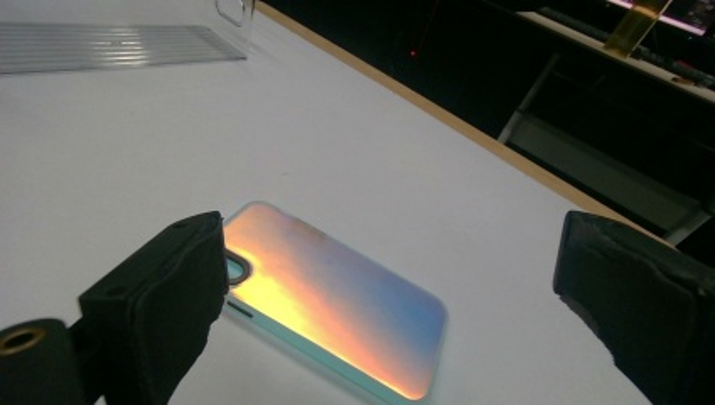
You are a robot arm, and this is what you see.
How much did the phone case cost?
Can't tell from the photo
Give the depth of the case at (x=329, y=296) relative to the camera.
around 20.5 cm
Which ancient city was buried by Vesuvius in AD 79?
Pompeii
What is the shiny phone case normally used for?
Protecting a phone
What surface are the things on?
They are on a white tabletop with a tan edge.
